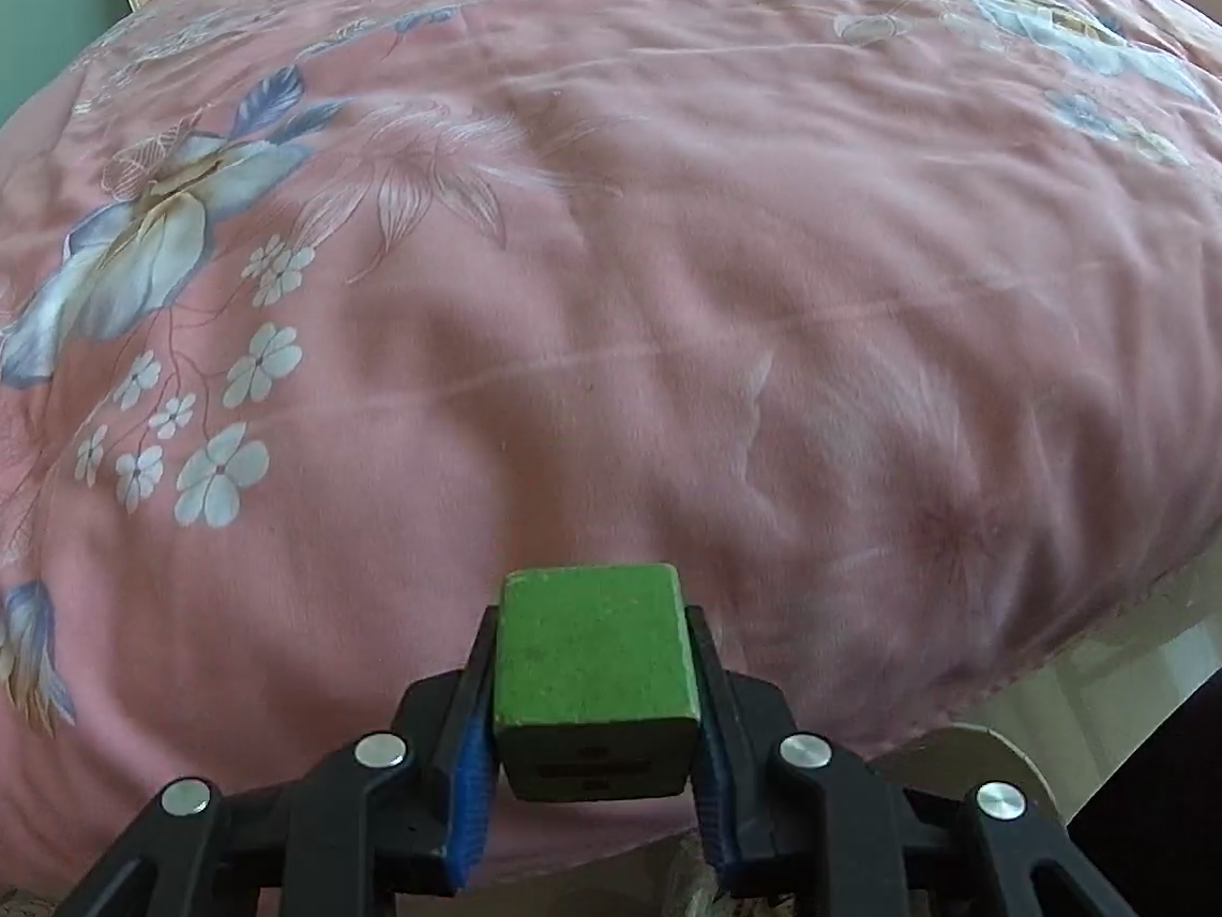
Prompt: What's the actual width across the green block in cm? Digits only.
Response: 2.8

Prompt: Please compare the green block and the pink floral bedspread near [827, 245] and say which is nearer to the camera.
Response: green block

